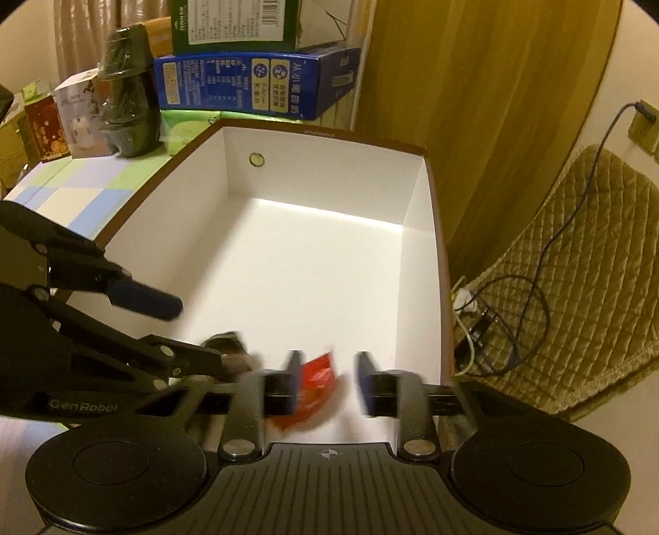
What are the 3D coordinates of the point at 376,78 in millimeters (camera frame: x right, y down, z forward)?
(90, -390, 478)

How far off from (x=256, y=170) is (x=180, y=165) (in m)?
0.121

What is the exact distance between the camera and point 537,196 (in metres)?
0.613

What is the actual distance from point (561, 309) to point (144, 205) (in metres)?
0.628

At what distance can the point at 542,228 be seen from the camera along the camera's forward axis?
0.527 metres

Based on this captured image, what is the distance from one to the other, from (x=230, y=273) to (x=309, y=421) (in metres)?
0.173

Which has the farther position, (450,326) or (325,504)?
(450,326)

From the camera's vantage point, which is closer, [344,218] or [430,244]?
[430,244]

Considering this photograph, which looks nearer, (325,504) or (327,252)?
(325,504)

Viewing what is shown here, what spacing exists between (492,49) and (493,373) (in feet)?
2.184

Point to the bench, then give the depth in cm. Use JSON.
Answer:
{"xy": [82, 194], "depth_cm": 39.3}

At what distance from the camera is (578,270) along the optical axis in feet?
1.370

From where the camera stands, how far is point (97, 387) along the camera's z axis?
0.245ft

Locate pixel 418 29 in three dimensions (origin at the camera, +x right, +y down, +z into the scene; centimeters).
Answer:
(16.0, -45.5, 38.9)

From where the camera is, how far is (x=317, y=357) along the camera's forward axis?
267 millimetres

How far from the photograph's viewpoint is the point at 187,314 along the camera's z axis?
0.916ft

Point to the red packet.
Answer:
(317,383)

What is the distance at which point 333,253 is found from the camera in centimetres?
34.8

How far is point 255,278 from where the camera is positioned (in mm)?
315
